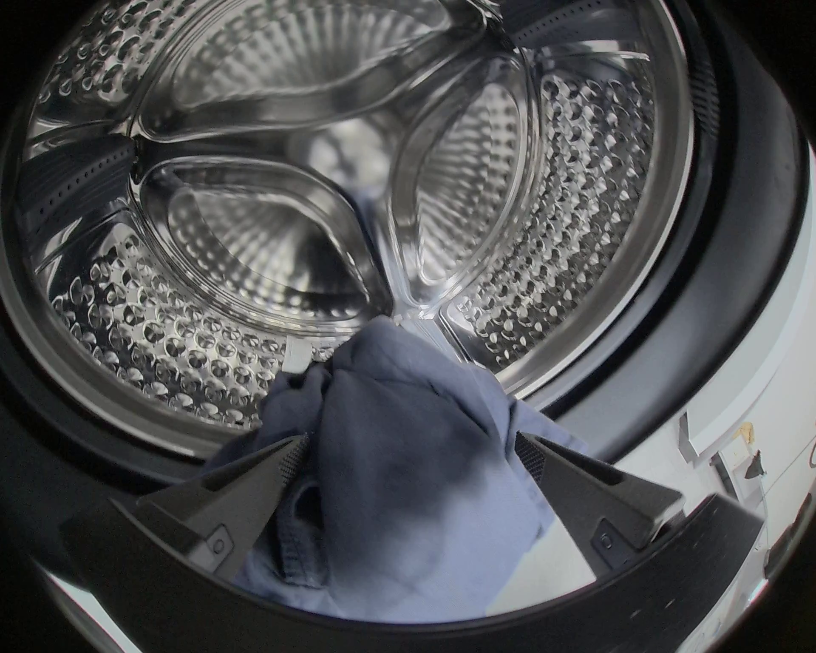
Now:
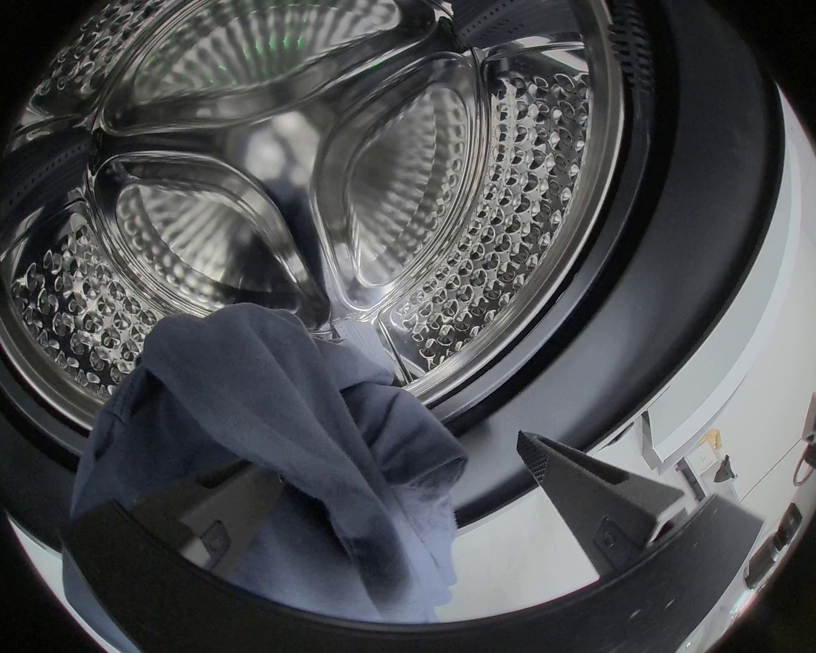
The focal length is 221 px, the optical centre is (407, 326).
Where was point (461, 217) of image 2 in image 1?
[516, 213]
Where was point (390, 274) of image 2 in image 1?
[447, 270]
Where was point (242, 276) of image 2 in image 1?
[306, 279]
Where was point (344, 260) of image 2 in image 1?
[407, 259]
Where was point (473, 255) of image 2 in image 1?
[532, 251]
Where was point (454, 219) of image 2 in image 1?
[510, 215]
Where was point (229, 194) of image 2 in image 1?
[297, 197]
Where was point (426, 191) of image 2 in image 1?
[482, 188]
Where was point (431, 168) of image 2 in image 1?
[484, 165]
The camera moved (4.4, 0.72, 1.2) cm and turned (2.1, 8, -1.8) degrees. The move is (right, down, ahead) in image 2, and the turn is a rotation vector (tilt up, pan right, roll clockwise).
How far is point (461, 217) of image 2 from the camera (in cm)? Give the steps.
Match in image 1: (516, 213)
Lens distortion: too large to triangulate
Depth by eye ~ 26.2 cm
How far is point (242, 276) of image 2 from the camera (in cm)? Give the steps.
Match in image 1: (306, 279)
Lens distortion: too large to triangulate
Depth by eye ~ 22.7 cm
